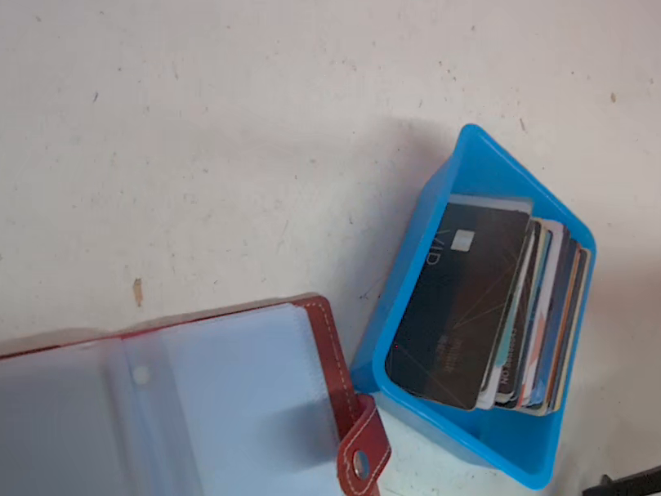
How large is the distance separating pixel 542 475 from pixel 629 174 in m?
0.250

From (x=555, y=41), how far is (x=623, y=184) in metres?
0.103

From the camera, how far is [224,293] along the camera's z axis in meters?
0.220

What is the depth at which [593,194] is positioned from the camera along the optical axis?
13.92 inches

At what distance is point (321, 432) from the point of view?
21.2 cm

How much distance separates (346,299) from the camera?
24.4cm

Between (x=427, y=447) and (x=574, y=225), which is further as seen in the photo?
(x=574, y=225)

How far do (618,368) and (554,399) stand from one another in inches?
4.69

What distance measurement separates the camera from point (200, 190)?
0.229 m

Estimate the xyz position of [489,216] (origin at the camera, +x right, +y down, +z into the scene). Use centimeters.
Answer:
(7.5, -1.3, 25.3)

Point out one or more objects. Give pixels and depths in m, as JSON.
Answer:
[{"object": "tray", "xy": [478, 435], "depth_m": 0.216}, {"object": "credit cards", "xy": [461, 302], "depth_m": 0.231}]

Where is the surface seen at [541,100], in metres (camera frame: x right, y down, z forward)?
(0.137, -0.087, 0.357)

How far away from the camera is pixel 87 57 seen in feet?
0.745

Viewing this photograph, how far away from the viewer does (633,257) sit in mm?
353

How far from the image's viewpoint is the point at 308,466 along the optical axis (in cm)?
20.5

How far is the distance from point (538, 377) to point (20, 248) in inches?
7.90

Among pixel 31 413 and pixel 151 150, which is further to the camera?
pixel 151 150

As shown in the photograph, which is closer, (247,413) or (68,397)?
(68,397)
